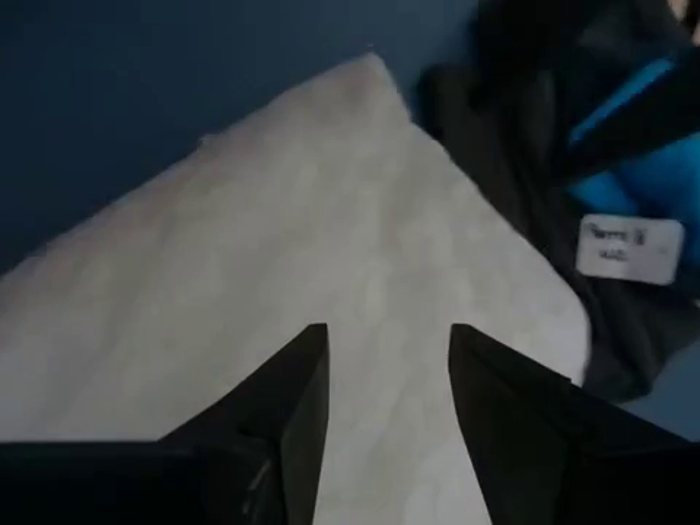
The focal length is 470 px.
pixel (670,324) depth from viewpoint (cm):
31
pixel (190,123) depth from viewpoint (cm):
23
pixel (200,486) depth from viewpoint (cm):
4
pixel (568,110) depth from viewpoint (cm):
31
